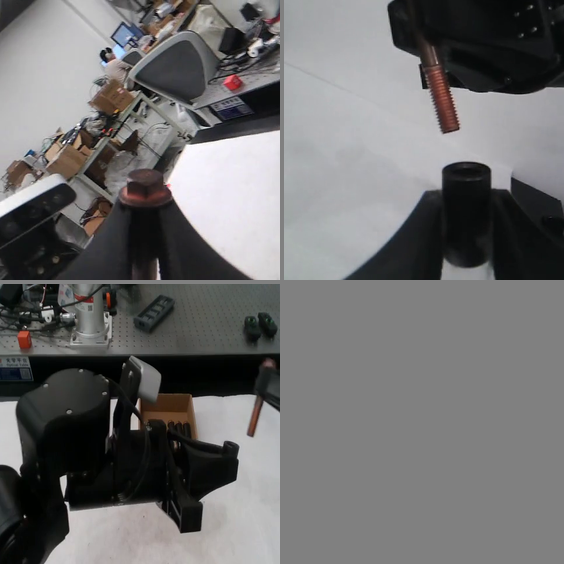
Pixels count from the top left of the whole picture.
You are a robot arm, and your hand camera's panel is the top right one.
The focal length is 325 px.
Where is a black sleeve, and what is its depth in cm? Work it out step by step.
Location: (466, 222)
Edge pixels: (466, 161), (467, 267)
Size in the image = √((467 − 466)² + (267 − 161)²) = 106 px
Actual size ≈ 3.5 cm
Distance from the camera = focal length × actual size ÷ size in the image = 325 × 3.5 ÷ 106 = 10.7 cm
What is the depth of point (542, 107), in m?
0.590
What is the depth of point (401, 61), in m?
0.619
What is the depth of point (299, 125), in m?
0.555
